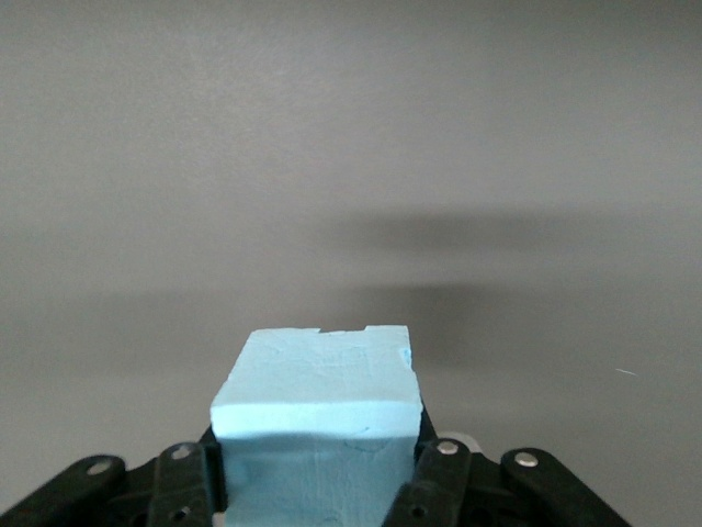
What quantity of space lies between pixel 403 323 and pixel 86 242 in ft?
0.867

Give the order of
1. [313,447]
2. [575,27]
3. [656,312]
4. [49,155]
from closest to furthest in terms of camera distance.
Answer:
[313,447] → [575,27] → [49,155] → [656,312]

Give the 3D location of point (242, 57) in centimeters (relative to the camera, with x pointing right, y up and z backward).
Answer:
(-8.0, 15.0, -30.2)

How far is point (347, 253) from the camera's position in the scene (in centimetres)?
33.8

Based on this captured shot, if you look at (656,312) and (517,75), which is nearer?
(517,75)

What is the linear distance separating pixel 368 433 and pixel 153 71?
304mm

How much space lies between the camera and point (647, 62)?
0.299m

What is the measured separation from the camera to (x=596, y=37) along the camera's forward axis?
29.5 cm

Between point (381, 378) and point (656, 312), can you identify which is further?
point (656, 312)

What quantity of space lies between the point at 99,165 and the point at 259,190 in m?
0.124

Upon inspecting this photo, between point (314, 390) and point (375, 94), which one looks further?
point (375, 94)

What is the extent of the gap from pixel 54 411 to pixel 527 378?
42.0 centimetres

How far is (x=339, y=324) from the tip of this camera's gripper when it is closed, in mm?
190

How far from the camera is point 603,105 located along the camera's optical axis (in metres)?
0.307

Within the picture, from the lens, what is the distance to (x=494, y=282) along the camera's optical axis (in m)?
0.342

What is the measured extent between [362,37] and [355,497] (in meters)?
0.288

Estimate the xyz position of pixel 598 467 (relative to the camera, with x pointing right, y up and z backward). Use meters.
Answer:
(0.224, -0.182, -0.386)

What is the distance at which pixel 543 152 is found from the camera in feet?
1.035

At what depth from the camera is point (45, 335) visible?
0.360 m

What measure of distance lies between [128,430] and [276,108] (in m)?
0.312

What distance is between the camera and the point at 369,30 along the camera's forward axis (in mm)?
296

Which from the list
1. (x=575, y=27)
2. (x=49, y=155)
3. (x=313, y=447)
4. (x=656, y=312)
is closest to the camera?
(x=313, y=447)

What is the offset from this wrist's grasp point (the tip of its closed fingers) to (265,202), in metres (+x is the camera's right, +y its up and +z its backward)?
(-0.058, 0.113, -0.164)

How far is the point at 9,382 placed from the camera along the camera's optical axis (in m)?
0.372

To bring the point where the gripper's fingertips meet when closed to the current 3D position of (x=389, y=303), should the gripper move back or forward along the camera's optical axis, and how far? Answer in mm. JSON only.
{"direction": "forward", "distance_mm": 184}

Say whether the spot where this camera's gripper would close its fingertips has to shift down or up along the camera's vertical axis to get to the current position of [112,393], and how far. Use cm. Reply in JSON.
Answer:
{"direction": "down", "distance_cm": 4.9}

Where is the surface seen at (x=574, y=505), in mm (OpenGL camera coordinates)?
(47, -51, -91)
